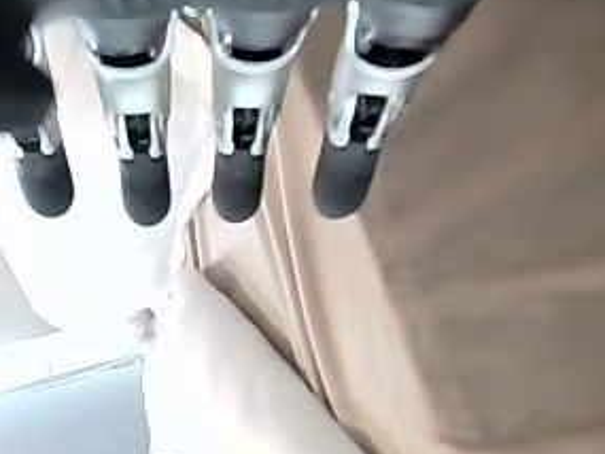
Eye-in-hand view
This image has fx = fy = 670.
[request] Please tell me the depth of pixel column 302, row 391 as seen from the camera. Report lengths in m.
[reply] about 0.511 m
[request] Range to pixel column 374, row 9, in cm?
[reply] about 11.0 cm
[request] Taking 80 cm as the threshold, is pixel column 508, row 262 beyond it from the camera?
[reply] no
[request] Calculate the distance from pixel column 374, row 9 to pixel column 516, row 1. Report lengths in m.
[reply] about 0.366 m
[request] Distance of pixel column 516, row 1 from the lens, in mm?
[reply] about 447 mm
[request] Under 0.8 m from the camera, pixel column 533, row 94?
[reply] yes
